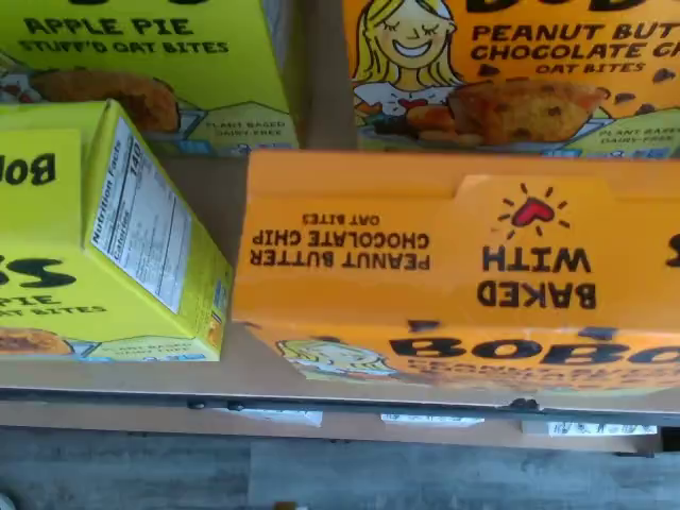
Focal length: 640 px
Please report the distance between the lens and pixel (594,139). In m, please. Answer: about 0.300 metres
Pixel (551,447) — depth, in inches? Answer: about 35.7 inches
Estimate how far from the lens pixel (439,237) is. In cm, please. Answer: about 16.4 centimetres
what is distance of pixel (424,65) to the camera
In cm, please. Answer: about 25.2 centimetres
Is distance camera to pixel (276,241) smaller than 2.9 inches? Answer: no
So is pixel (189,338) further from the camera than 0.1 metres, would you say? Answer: yes
